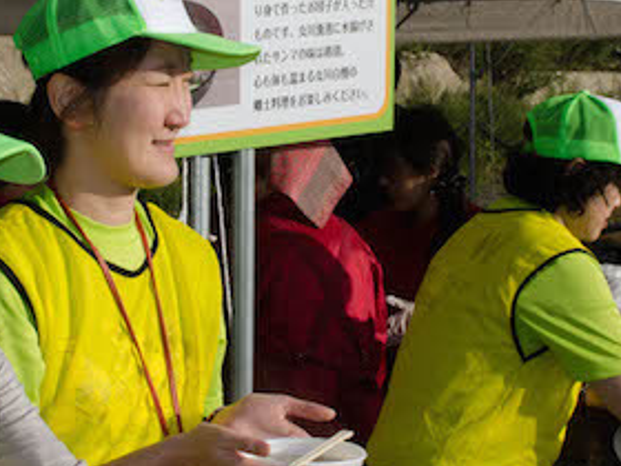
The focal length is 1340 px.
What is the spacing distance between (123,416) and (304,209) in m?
1.81

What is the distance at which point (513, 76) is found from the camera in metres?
24.4

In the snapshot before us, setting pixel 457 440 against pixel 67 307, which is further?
pixel 457 440

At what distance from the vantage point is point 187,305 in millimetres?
2559

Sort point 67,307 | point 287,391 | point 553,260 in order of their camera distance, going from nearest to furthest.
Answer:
1. point 67,307
2. point 553,260
3. point 287,391

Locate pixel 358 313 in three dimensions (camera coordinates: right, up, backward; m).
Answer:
(0.16, -0.27, -4.49)

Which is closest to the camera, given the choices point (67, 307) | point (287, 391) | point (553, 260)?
point (67, 307)

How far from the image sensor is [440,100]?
72.9ft

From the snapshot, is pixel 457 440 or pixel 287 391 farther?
pixel 287 391

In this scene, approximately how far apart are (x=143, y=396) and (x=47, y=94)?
60 cm

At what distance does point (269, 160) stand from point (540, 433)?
1565 millimetres

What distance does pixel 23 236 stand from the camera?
92.5 inches

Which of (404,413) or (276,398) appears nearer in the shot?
(276,398)

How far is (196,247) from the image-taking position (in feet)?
8.81

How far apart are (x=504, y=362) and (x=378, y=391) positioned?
54.9 inches

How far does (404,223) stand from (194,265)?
3.08m

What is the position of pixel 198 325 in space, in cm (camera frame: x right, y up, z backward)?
(-22, -18, -257)

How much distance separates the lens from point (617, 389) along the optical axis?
3240 millimetres

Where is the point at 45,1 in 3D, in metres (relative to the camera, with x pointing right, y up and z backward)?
(-0.49, 0.43, -2.54)

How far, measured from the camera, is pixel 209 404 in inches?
104

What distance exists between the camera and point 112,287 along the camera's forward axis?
2.40m

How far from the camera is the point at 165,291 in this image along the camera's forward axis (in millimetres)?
2527

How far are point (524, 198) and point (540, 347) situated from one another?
18.3 inches
